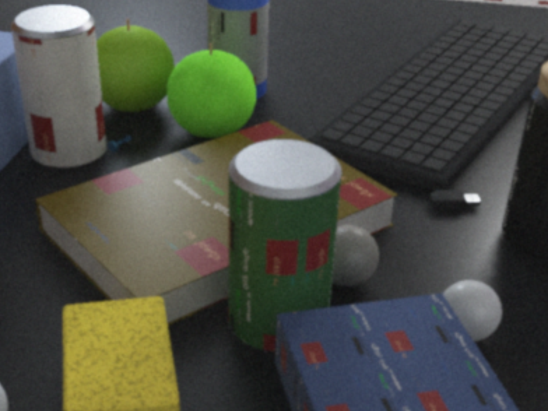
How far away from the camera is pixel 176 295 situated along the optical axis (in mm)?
560

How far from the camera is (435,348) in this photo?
49.3cm

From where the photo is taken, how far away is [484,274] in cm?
62.5

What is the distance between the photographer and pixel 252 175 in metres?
0.492

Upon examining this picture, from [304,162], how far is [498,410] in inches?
6.90

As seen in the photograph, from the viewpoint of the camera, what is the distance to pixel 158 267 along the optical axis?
22.52 inches

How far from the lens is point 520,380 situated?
0.531 meters

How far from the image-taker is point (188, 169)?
684 mm

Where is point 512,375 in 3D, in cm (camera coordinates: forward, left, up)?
(53.5, -14.8, -10.6)

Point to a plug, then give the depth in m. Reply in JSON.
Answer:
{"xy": [453, 200], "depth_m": 0.692}

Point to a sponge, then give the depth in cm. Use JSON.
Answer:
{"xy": [119, 379], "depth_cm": 46.5}

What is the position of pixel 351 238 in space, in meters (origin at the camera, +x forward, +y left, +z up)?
(0.585, -0.052, -0.022)

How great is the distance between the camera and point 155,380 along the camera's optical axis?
18.31 inches

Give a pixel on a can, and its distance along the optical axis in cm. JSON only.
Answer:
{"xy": [60, 85], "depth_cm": 69.2}
